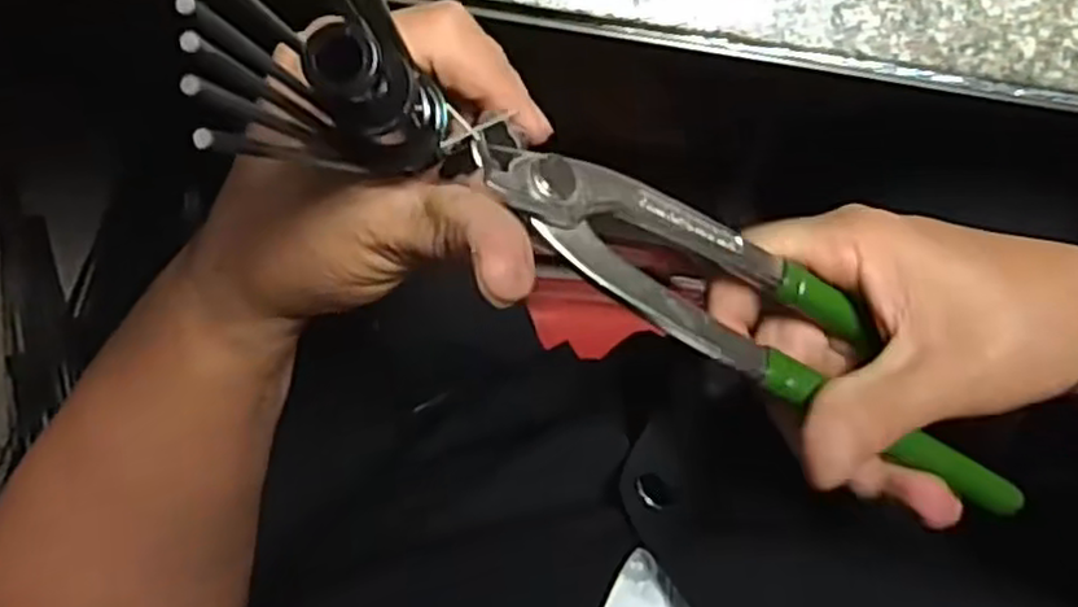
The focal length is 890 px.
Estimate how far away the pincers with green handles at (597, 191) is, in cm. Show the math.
Edges: (482, 180), (1013, 486)
Real size ≈ 17.5 cm
Size in pixels = √((1013 − 482)² + (486 − 180)²) = 613 px
Depth = focal length × real size / size in pixels = 890 × 17.5 / 613 = 25.4 cm
